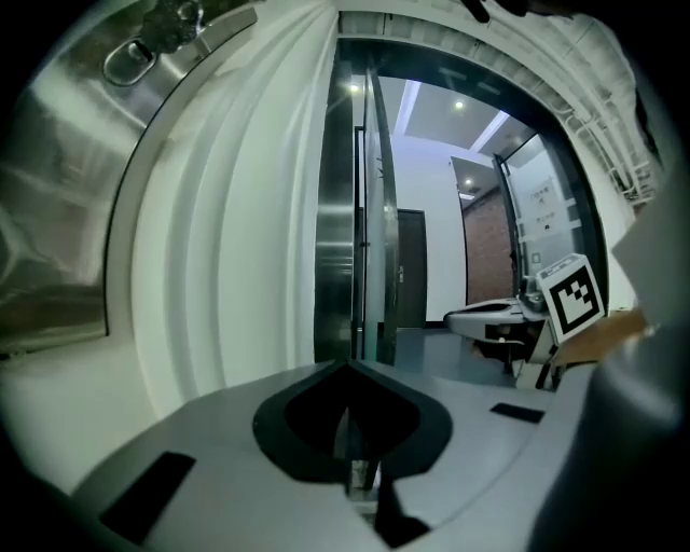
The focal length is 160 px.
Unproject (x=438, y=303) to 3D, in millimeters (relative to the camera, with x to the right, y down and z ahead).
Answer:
(1938, 555, 3043)

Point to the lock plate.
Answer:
(130, 65)

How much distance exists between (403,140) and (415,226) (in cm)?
240.3

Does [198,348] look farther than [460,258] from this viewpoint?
No

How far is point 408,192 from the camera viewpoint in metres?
3.203

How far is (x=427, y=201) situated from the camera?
10.421ft

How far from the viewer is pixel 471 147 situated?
9.813 ft

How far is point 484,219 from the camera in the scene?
10.514ft

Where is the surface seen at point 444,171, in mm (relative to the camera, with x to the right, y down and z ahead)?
(2468, -2563, 3201)

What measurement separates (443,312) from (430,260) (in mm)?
1112

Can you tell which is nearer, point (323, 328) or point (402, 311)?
point (323, 328)

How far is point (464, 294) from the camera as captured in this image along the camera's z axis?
119.11 inches

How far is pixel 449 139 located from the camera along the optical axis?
299.1 cm

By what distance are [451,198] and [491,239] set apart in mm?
1454

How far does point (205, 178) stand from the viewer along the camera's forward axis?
0.064 metres

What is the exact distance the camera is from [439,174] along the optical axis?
3.201 meters

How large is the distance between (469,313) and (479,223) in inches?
180.25

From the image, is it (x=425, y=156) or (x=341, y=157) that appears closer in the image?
(x=341, y=157)
